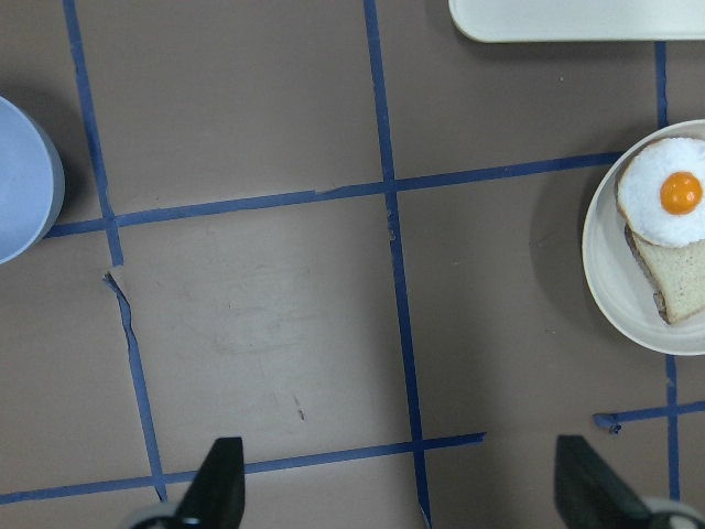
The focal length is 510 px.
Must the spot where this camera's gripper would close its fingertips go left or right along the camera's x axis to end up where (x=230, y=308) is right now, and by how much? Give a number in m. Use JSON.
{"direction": "left", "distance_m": 0.122}

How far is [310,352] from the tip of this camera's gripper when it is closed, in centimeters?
30.2

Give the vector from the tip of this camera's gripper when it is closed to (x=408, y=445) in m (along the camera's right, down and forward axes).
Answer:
(0.036, 0.108, 0.312)

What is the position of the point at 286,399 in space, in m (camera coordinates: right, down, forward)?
(-0.062, 0.120, 0.462)

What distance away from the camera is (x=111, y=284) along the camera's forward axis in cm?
44.3

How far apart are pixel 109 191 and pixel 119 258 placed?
5.7 centimetres

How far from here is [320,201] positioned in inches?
17.29

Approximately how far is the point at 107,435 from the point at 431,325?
30.9 centimetres

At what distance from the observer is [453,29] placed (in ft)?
1.389

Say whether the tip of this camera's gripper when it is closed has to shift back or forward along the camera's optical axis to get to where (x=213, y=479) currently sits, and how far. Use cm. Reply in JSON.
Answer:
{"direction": "back", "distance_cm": 3.8}

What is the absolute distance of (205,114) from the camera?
0.426 meters

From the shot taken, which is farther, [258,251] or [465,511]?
[465,511]

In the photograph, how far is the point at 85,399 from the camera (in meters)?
0.456

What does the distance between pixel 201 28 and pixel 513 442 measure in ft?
1.492

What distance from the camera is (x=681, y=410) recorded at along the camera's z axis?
47.7 centimetres

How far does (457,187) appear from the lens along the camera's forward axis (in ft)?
1.450

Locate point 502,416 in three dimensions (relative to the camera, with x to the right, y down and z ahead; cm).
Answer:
(13.6, 13.8, 47.2)

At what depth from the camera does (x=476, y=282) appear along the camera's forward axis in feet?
1.489

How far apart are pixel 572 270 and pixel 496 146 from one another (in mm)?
130

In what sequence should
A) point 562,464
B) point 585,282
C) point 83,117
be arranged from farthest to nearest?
point 585,282, point 83,117, point 562,464

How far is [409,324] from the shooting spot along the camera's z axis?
457mm

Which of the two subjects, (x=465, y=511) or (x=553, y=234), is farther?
(x=465, y=511)

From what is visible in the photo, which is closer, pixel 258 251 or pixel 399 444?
pixel 258 251

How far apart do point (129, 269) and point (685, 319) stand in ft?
1.597

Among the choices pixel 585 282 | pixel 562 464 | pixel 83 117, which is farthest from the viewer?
pixel 585 282

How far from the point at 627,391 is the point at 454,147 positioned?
0.277 m

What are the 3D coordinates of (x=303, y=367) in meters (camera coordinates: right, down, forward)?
(-0.047, 0.091, 0.459)
